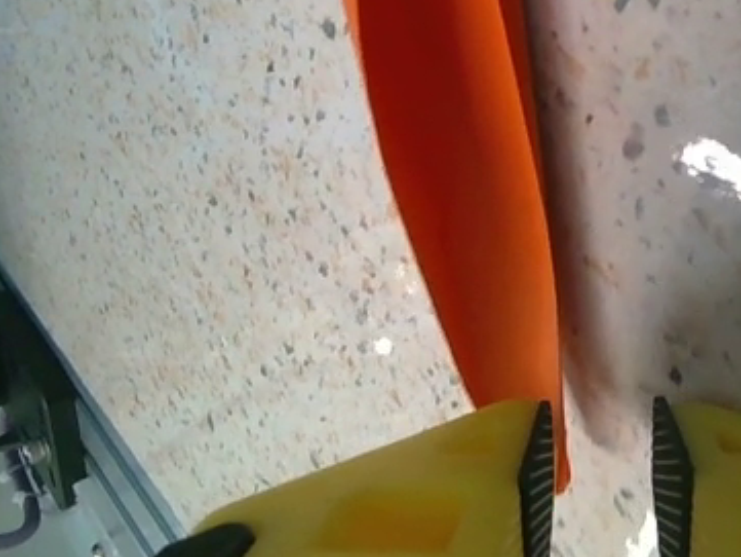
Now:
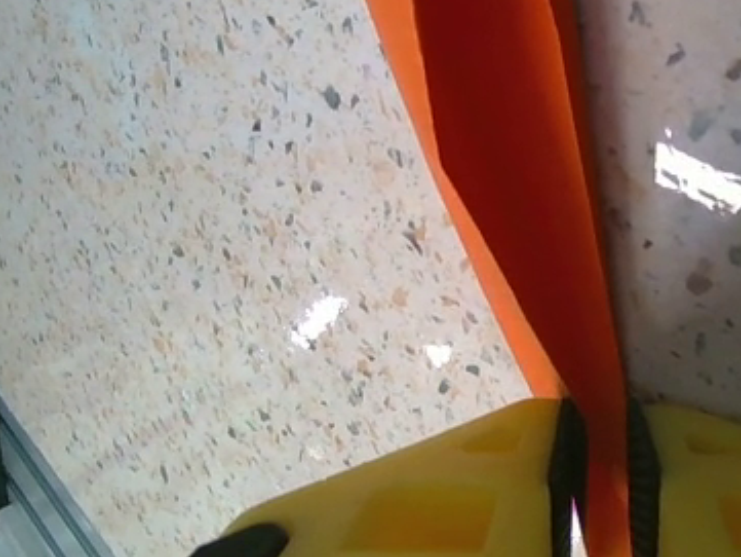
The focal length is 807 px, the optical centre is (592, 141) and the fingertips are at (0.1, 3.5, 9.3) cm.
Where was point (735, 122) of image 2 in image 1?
out of view
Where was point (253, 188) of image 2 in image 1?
[270, 127]
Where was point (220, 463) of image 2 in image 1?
[255, 403]
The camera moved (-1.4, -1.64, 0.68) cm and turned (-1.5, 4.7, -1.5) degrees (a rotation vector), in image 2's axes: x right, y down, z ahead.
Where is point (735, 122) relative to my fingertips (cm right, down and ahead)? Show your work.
Same point in image 1: out of view, so can't triangulate
Depth ≈ 7.7 cm
Right of the camera = (x - centre x) * depth / focal length = (735 - 592) * 7.7 / 807 = 1.4 cm
Down from the camera = (y - centre y) * depth / focal length = (122 - 141) * 7.7 / 807 = -0.2 cm
From the fingertips = (right, down, depth) - fingertips = (1.4, -0.2, 7.7) - (0.1, 3.5, 9.3) = (1.3, -3.7, -1.6) cm
Is that point where the fingertips would close? no
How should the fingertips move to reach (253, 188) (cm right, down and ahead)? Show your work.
Same point in image 1: (270, 127)
Lens distortion: small
Corrected for the turn = (270, 127) rotated by (1.5, -4.7, 1.5) degrees = (191, 95)
Parallax in y = 95 - 188 = -93 px
Pixels from centre = 95 - 141 = -46 px
Depth = (focal length * move down - pixels from centre * move ahead) / parallax = (807 * (-1.64) - (-46) * 0.68) / (-93) = (-1323.48 - (-31.28)) / (-93) = -1292.2 / (-93) = 13.9 cm
Right of the camera = (x - centre x) * depth / focal length = (253 - 592) * 13.9 / 807 = -5.8 cm
Down from the camera = (y - centre y) * depth / focal length = (188 - 141) * 13.9 / 807 = 0.8 cm
From the fingertips = (right, down, depth) - fingertips = (-5.8, 0.8, 13.9) - (0.1, 3.5, 9.3) = (-5.9, -2.7, 4.6) cm
Is that point where the fingertips would close? no
